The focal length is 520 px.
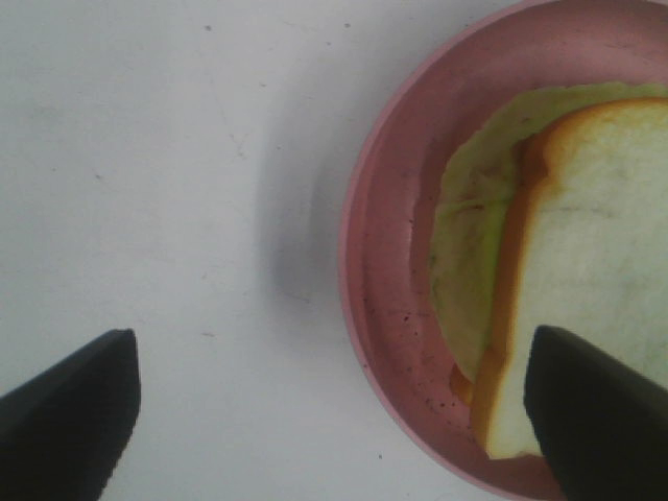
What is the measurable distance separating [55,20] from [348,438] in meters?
0.221

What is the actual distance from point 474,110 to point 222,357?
155 millimetres

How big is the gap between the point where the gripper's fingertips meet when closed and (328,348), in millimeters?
120

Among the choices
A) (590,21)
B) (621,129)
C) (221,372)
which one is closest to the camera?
(621,129)

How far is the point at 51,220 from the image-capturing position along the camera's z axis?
0.224 metres

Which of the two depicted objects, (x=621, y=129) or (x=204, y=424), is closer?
(x=621, y=129)

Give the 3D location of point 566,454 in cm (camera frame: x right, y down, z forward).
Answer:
(4.6, 4.5, 10.5)

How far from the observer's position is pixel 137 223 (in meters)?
0.227

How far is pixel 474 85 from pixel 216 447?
7.69 inches

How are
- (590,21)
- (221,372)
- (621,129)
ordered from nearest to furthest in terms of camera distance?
(621,129) → (590,21) → (221,372)

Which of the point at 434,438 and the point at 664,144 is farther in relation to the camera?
the point at 434,438

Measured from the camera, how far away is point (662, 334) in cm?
19.3

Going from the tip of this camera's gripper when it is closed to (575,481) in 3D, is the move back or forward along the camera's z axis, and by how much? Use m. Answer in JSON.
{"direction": "back", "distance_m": 0.018}

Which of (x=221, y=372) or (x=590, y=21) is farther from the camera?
(x=221, y=372)

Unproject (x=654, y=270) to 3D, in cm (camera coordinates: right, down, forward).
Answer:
(11.6, 1.5, 19.1)

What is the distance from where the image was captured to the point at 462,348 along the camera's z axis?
0.215m

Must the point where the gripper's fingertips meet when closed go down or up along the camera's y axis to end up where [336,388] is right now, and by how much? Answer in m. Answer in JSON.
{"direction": "down", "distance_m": 0.042}

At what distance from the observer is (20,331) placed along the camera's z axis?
22.6 centimetres

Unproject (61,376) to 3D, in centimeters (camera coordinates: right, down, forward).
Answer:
(-4.8, 2.6, 9.2)

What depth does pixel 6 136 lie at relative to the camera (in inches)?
8.63

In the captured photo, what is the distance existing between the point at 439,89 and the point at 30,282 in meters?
0.191

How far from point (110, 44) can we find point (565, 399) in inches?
8.33

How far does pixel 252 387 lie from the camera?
237 millimetres

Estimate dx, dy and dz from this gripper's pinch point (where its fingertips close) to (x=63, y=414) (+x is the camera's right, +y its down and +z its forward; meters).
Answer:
(-0.045, 0.000, -0.032)

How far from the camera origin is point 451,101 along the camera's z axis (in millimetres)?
220

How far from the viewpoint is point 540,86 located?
22.3cm

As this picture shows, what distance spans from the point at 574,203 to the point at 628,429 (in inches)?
4.49
